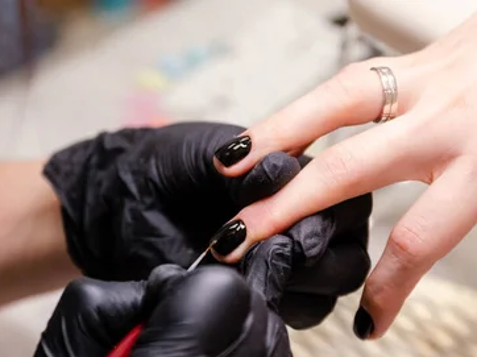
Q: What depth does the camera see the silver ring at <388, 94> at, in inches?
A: 17.1in.
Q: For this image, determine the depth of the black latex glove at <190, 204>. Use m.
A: 0.455m.
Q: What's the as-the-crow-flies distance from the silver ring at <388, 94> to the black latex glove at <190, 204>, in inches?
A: 3.3in.
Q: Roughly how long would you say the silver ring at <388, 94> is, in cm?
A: 1.9cm.
